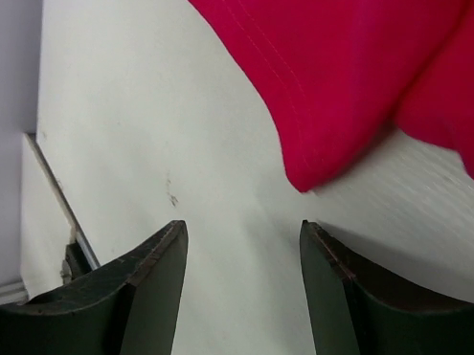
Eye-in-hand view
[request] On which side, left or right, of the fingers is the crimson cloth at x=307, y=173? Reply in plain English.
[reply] My answer: right.
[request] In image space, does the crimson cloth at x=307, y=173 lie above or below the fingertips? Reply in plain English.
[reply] In the picture, the crimson cloth at x=307, y=173 is above the fingertips.
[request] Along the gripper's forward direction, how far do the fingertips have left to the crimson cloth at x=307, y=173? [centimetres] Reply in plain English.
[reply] Close to 1.2 centimeters.
